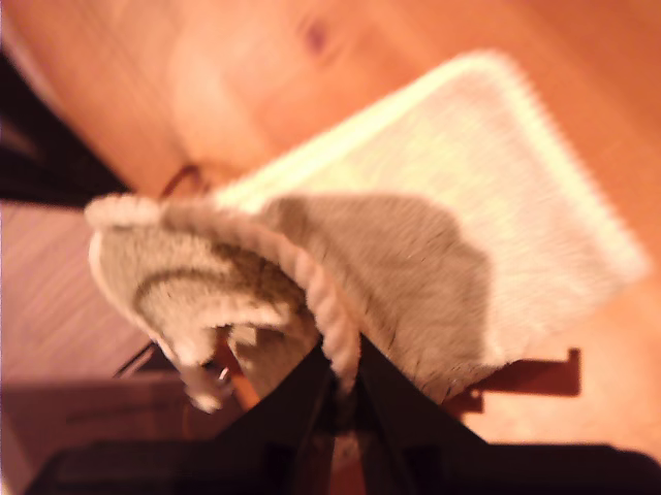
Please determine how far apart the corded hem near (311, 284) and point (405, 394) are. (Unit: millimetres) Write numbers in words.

thirty-five millimetres

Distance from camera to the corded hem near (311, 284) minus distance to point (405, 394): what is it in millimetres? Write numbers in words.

twenty millimetres

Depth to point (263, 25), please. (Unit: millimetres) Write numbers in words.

two hundred sixty-five millimetres

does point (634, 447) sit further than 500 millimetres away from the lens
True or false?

false

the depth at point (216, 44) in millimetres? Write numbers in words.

two hundred seventy millimetres

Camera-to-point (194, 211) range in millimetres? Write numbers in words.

one hundred twenty-seven millimetres

